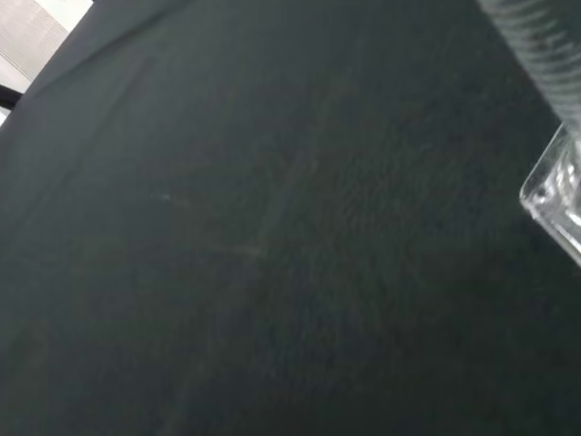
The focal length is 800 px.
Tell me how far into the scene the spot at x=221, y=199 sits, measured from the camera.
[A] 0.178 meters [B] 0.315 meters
B

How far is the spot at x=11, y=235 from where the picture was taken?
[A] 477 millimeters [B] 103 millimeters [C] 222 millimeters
A

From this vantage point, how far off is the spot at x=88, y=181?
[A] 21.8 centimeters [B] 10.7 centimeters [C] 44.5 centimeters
C

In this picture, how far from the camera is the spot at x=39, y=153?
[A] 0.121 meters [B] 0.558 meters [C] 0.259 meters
B

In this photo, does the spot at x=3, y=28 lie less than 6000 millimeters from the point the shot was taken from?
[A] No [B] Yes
B

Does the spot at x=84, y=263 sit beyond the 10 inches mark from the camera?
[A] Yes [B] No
A

